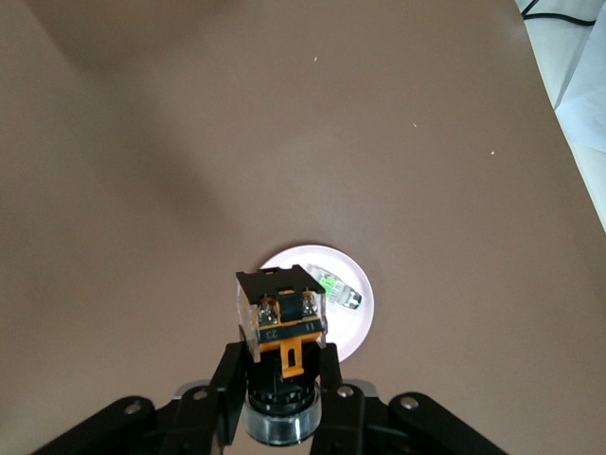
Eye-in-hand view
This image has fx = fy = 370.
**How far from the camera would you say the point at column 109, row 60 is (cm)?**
Its depth is about 46 cm.

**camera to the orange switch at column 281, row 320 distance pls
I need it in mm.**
Looks like 132 mm.

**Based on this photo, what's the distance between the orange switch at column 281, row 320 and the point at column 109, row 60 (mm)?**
Roughly 479 mm in a straight line.

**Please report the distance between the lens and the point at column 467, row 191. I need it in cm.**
It's roughly 54 cm from the lens.

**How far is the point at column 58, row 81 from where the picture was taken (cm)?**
The depth is 46 cm.

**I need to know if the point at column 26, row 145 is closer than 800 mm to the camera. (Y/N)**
Y

